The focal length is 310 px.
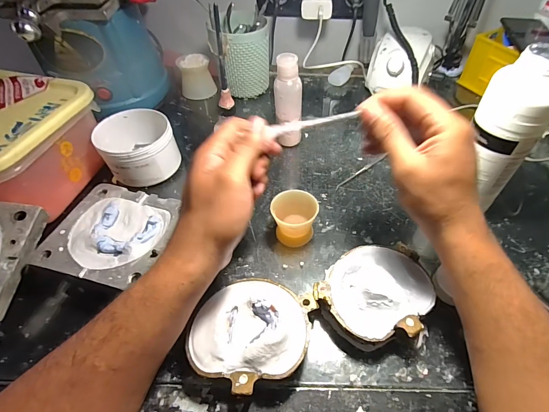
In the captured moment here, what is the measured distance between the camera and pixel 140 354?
229mm

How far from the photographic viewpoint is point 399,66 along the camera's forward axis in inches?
20.93

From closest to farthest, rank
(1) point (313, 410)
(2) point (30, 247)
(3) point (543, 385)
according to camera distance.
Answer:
1. (3) point (543, 385)
2. (1) point (313, 410)
3. (2) point (30, 247)

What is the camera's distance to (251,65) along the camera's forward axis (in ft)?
1.767

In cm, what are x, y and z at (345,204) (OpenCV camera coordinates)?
(9.5, 0.0, 40.5)

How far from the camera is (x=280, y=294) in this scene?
293 mm

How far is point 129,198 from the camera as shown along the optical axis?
374 mm

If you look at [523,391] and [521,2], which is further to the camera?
[521,2]

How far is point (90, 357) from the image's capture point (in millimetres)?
220

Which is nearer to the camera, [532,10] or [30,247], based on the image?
[30,247]

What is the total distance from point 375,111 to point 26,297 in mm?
397

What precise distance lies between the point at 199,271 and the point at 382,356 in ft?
0.608

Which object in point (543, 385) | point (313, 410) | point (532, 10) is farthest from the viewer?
point (532, 10)

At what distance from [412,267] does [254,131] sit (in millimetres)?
206

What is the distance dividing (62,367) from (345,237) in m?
0.284

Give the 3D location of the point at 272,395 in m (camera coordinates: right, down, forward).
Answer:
(-0.001, 0.165, 0.264)

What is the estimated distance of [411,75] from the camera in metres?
0.530

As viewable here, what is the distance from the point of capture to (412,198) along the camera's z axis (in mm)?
243

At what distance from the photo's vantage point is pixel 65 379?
0.218 metres

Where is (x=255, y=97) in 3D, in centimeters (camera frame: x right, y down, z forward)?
(-3.1, -19.3, 58.2)

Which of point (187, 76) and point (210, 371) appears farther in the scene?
point (187, 76)

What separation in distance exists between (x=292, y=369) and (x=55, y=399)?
162 mm

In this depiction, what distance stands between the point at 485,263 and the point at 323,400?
17.7 cm
